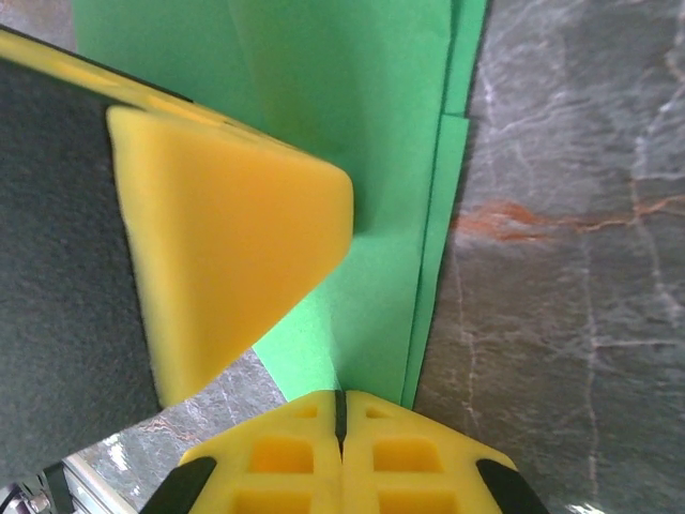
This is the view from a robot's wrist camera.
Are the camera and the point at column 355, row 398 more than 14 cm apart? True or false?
False.
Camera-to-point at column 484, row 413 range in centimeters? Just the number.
7.4
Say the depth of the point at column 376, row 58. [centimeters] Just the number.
6.3
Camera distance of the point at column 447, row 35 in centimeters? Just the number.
5.6
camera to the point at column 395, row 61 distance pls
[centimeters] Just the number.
6.2
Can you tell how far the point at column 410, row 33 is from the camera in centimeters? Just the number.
5.9
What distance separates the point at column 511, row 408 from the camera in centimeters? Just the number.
7.1
